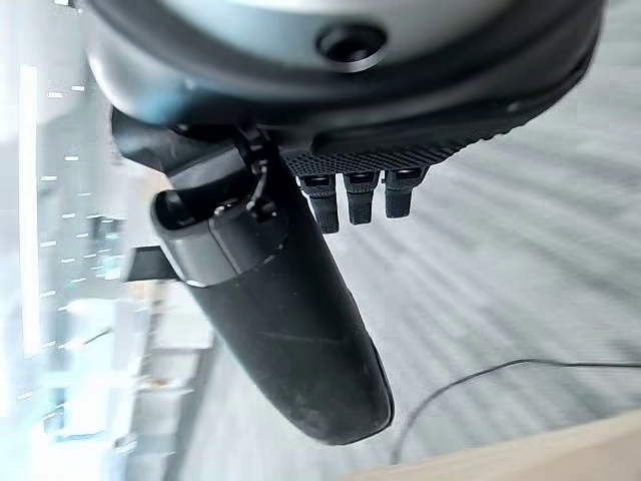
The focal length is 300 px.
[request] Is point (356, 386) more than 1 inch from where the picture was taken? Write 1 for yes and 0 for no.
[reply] 1
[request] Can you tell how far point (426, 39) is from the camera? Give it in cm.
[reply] 4.3 centimetres.
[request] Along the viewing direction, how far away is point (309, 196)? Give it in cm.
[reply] 13.2 centimetres.
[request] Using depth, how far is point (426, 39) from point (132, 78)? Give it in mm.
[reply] 45 millimetres.
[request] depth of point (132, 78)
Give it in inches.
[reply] 1.9 inches.
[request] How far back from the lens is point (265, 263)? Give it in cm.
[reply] 6.2 centimetres.
